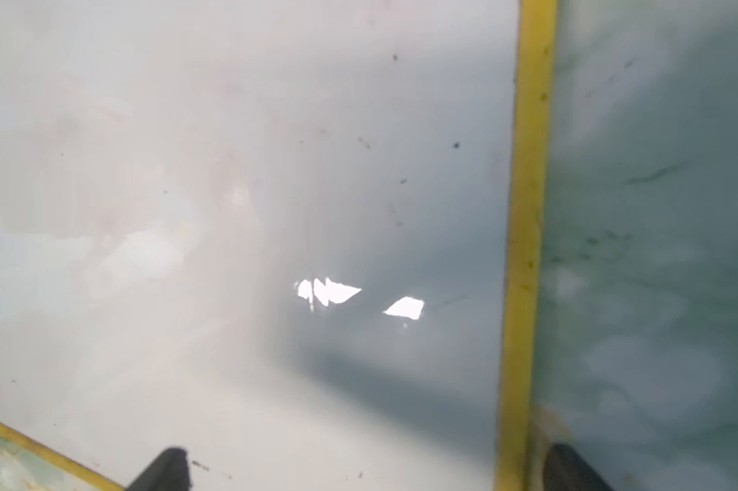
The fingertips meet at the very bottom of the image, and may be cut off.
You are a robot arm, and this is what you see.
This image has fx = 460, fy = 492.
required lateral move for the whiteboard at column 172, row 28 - left
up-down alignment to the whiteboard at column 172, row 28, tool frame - 8 cm up
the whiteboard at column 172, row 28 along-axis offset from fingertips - 6 cm
